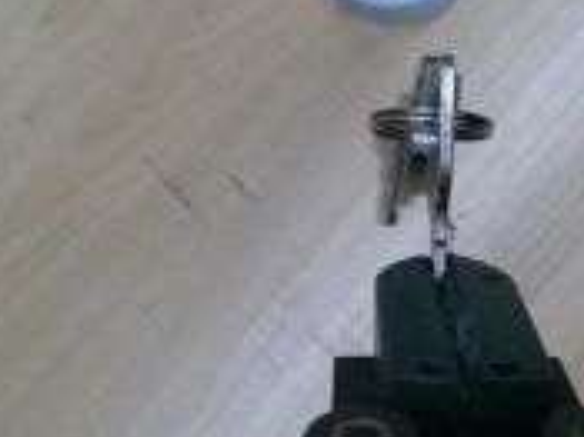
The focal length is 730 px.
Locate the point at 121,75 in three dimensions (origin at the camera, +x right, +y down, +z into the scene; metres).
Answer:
(-0.070, -0.059, 0.317)

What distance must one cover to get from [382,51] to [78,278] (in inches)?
6.04

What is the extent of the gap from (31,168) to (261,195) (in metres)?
0.103

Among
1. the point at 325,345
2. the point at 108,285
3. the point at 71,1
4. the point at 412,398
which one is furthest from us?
the point at 71,1

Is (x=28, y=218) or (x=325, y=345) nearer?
(x=325, y=345)

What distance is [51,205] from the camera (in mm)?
315

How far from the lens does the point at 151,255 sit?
299mm

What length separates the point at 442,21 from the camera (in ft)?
0.936

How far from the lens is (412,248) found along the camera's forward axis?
0.897 ft

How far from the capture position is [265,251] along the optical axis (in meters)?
0.287

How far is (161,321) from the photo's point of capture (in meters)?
0.293

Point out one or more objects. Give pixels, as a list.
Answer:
- ring [432,135]

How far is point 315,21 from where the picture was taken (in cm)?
29.9

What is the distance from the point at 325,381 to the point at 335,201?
0.070m

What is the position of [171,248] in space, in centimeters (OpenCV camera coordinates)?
(-4.8, 1.3, 29.8)

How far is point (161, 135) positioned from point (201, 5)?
0.057 metres

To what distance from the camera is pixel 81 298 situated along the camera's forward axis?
30.4cm

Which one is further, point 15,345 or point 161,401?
point 15,345
